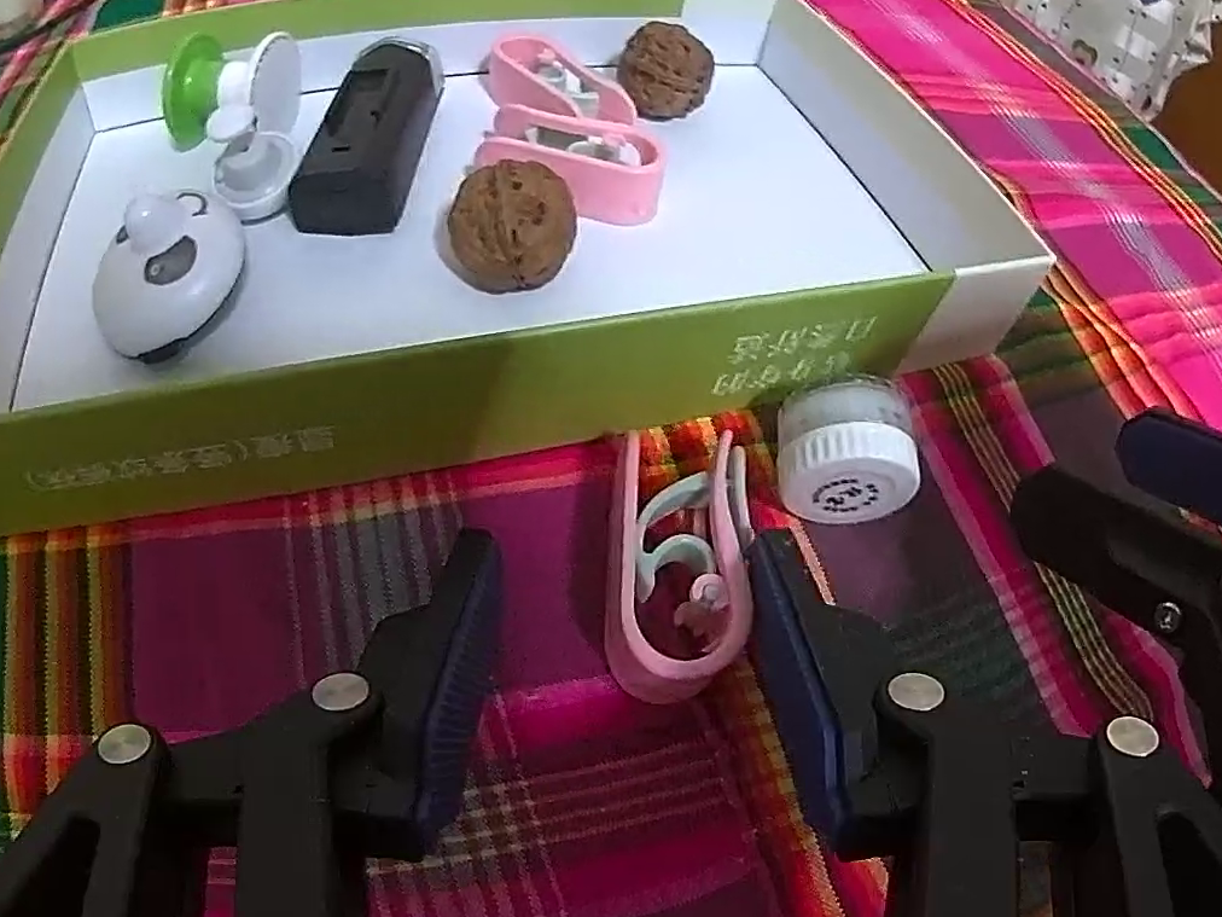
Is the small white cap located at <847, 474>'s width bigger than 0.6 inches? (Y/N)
Y.

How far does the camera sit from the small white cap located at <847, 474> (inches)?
5.0

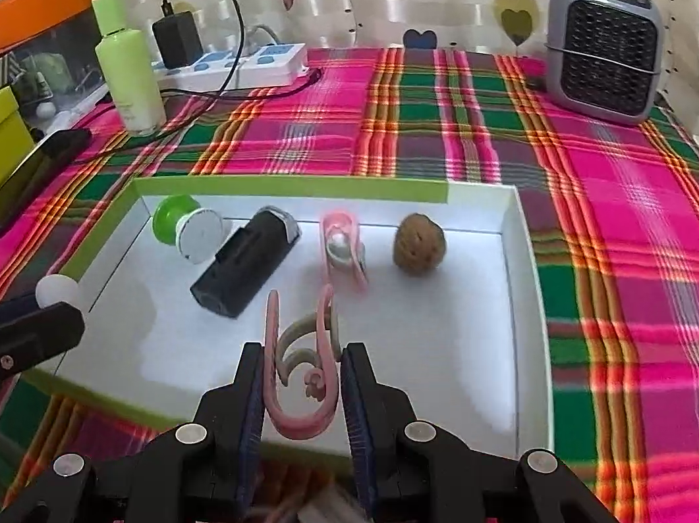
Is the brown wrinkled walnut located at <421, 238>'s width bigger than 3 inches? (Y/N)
N.

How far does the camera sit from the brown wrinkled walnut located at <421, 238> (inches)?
7.5

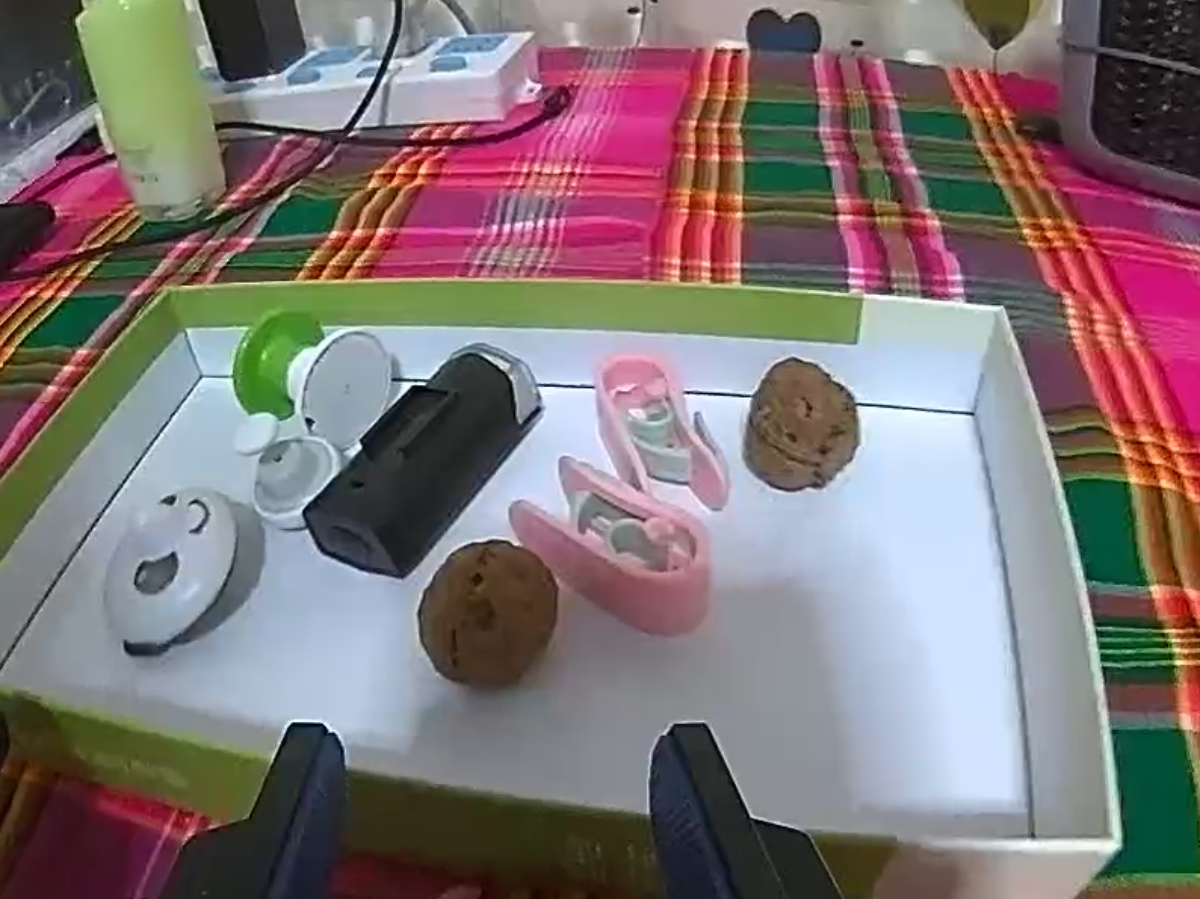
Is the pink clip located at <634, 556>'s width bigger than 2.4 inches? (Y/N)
N.

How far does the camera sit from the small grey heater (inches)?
9.8

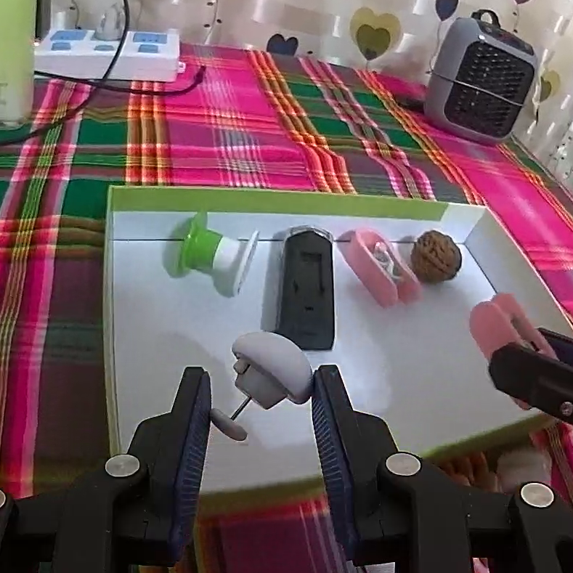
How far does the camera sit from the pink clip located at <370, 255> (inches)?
9.3

